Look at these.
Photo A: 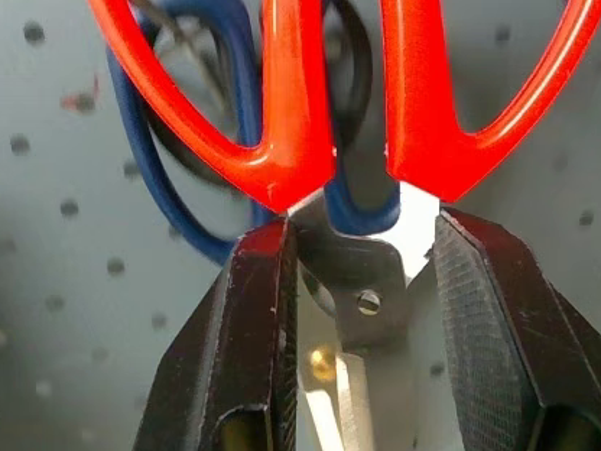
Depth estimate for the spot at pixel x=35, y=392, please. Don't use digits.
twenty-two centimetres
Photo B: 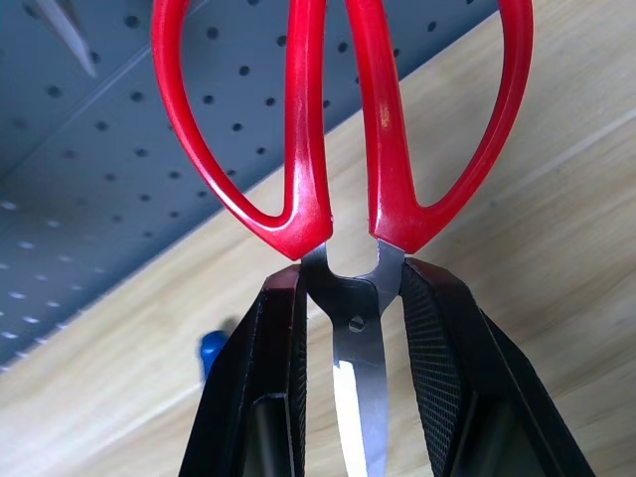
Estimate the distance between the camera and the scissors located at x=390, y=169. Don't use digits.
nine centimetres
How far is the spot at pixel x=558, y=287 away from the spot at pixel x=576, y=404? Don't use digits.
four centimetres
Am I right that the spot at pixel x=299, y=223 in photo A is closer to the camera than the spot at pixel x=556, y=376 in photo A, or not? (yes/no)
no
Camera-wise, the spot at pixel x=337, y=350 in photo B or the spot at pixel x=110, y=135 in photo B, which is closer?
the spot at pixel x=337, y=350 in photo B
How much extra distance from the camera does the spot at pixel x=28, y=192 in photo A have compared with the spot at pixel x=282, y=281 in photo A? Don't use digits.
eleven centimetres
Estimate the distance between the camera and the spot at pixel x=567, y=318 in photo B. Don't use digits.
fifteen centimetres
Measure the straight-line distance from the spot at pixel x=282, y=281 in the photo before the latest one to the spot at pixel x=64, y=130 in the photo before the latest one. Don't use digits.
thirteen centimetres
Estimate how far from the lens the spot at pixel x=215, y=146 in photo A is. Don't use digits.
ten centimetres
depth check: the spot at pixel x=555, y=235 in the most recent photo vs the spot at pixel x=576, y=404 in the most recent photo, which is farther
the spot at pixel x=555, y=235 in the most recent photo
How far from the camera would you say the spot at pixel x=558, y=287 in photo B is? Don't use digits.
sixteen centimetres
